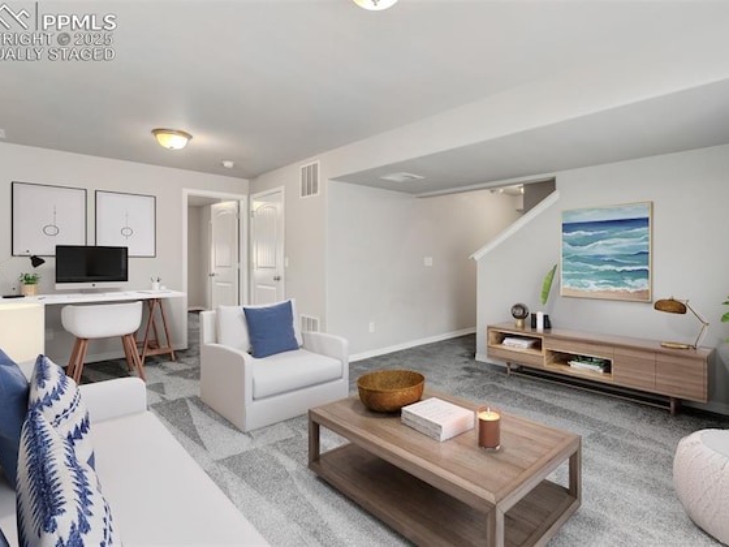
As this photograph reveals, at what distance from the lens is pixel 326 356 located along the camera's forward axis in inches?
127

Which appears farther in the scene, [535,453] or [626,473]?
[626,473]

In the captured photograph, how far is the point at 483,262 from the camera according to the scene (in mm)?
4654

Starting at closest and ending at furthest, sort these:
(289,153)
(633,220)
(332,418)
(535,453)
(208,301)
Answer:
(535,453), (332,418), (633,220), (289,153), (208,301)

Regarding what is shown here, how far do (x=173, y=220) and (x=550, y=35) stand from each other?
468 cm

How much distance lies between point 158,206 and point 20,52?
2839 mm

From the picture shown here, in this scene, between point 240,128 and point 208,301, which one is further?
point 208,301

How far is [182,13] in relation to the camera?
1974 mm

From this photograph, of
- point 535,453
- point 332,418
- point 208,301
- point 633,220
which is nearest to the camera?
point 535,453

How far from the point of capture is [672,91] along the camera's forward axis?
2.12 metres

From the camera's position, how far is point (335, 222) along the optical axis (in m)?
4.54

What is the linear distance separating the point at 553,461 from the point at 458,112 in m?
2.52

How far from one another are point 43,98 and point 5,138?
1.53 meters

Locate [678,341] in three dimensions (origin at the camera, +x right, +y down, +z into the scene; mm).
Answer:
(2608, 566, 3255)

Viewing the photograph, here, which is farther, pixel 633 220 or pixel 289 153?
pixel 289 153

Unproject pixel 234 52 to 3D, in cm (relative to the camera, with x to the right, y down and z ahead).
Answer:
(-75, -129, 232)

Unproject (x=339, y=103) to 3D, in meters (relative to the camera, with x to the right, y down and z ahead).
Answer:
(-0.19, -1.31, 3.05)

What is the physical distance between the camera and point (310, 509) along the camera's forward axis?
188 centimetres

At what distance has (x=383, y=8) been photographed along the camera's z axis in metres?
1.84

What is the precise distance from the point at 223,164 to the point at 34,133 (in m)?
1.79

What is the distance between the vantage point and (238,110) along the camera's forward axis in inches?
124

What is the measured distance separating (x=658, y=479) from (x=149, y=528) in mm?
2436

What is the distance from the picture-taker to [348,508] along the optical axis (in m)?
1.89
